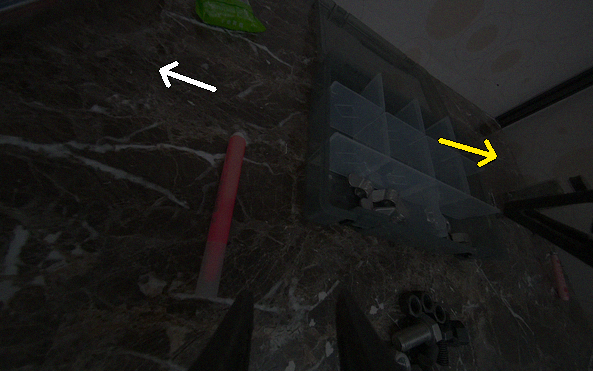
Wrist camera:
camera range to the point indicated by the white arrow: 0.201m
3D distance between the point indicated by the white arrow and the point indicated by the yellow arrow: 0.720m
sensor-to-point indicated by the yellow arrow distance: 0.532m
